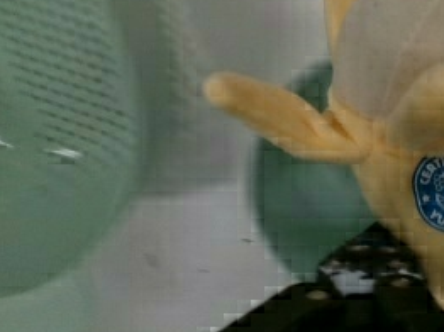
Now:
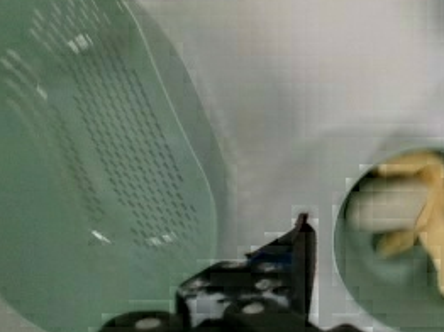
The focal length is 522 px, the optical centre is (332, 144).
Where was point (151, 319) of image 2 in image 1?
on the gripper
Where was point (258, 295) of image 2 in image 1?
on the gripper
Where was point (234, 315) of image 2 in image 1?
on the gripper
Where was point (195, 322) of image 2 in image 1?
on the gripper
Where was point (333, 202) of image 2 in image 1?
hidden
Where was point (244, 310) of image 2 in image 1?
on the gripper
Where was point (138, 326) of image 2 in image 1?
on the gripper
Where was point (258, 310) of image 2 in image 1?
on the gripper
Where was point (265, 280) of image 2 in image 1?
on the gripper
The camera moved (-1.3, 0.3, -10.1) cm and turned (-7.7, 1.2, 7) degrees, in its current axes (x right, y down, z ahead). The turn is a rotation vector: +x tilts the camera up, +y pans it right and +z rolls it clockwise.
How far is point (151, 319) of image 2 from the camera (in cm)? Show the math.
Same point in image 1: it moves with the camera, so can't triangulate
Depth by eye ≈ 9.6 cm
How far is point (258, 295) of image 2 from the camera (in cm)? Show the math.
Same point in image 1: it moves with the camera, so can't triangulate
Depth by eye ≈ 10.7 cm
